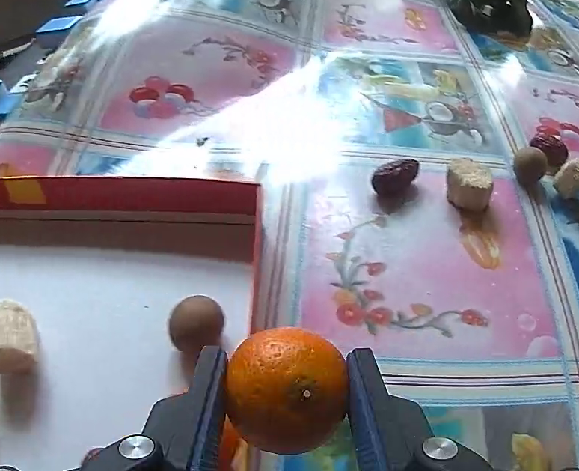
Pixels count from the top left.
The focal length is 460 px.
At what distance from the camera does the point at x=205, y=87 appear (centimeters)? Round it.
about 33 cm
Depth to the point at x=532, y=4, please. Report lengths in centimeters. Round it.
about 50 cm
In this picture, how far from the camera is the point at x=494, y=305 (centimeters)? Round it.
about 21 cm
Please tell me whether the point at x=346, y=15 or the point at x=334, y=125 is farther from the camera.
the point at x=346, y=15
